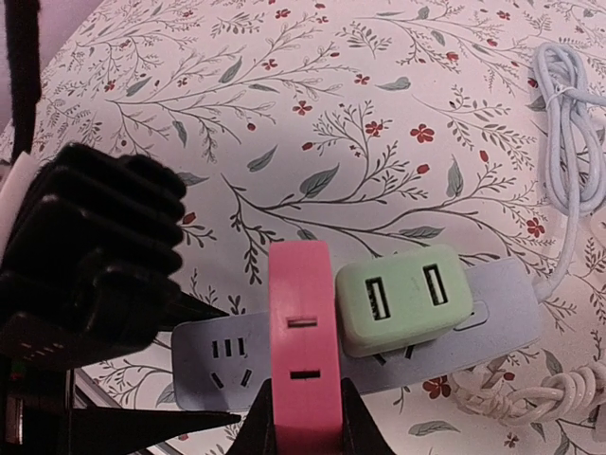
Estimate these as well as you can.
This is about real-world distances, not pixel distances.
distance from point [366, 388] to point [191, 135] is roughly 22.8 cm
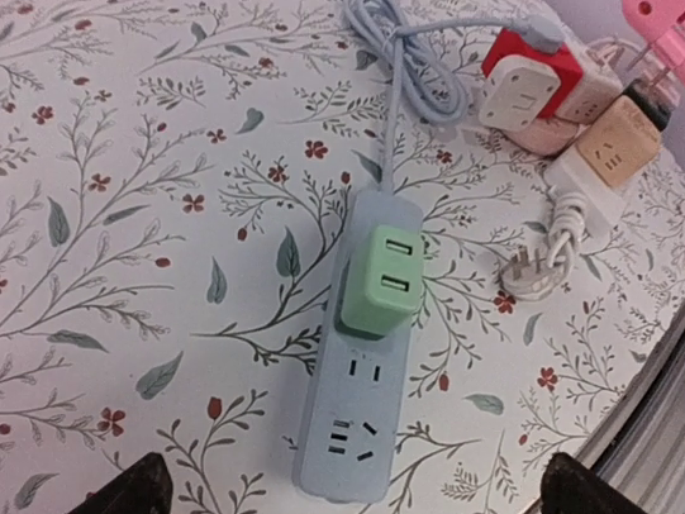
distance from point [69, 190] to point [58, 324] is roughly 8.4 cm
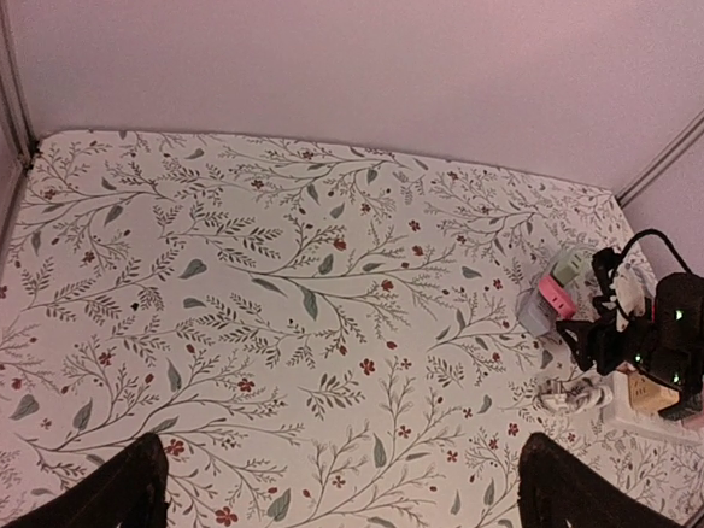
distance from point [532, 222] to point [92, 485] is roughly 69.6 cm
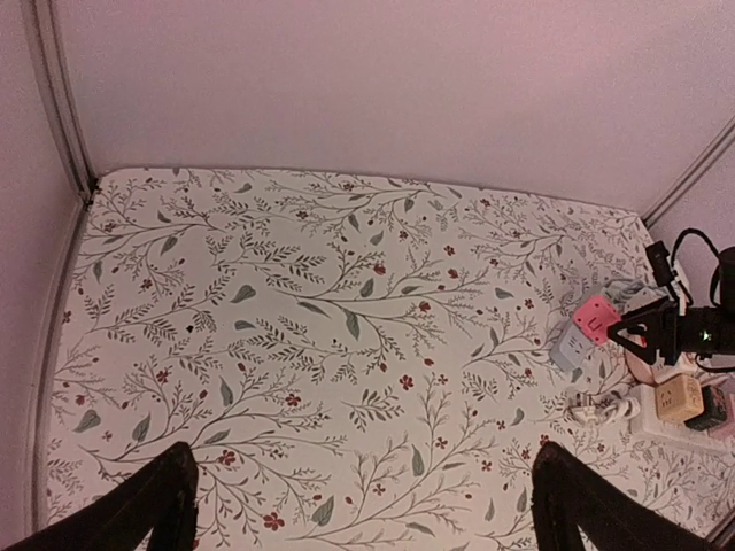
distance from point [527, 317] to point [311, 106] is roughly 41.4 cm
